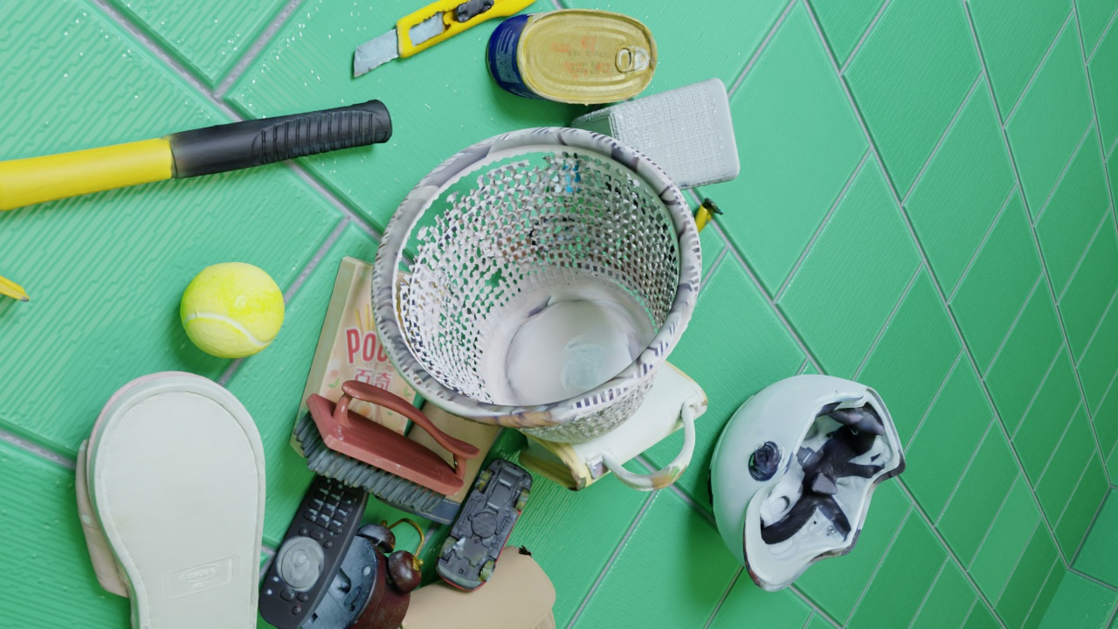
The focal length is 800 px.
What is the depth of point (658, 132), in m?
0.66
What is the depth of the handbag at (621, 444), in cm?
73.0
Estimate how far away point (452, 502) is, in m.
0.69
